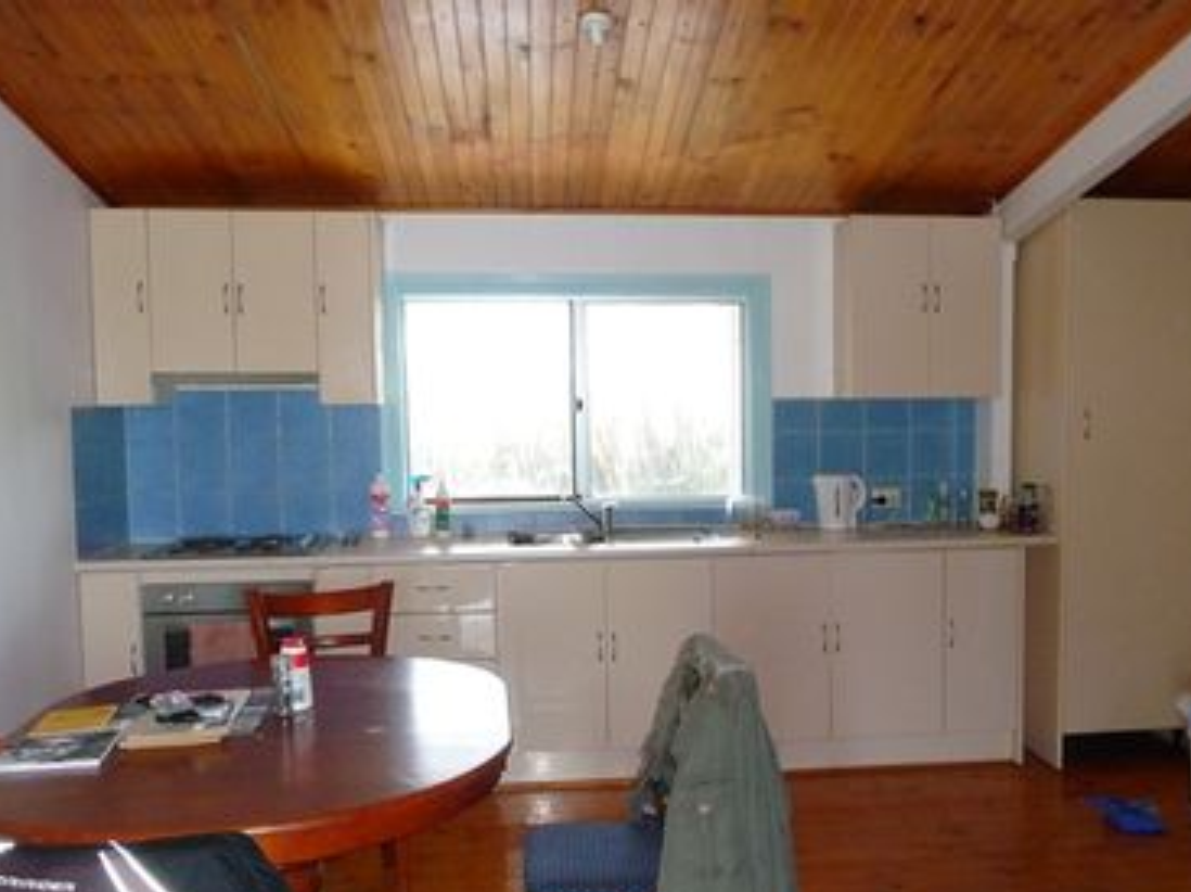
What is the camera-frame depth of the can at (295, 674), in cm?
280.8
